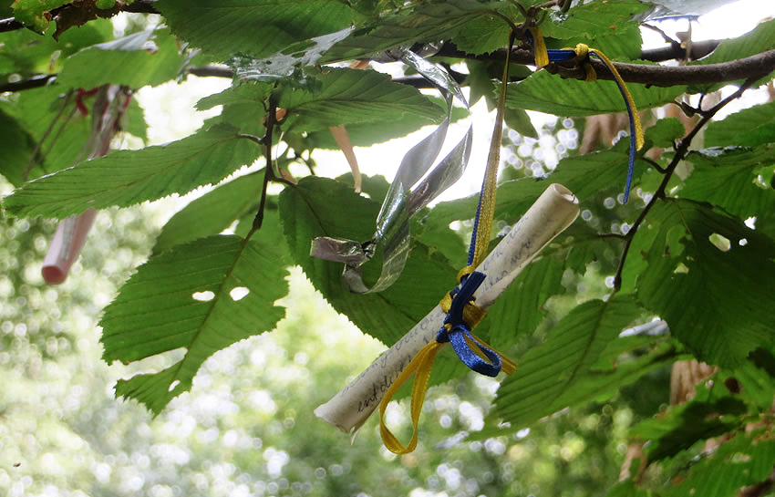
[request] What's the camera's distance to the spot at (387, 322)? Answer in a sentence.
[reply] Looking through the camera, the spot at (387, 322) is about 23.6 inches away.
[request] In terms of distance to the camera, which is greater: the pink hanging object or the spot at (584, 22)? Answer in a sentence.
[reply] In this photo, of the pink hanging object and the spot at (584, 22), the more distant one is the pink hanging object.
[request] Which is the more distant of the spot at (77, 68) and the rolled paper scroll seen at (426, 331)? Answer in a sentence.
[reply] Of the spot at (77, 68) and the rolled paper scroll seen at (426, 331), the one sitting further away is the spot at (77, 68).
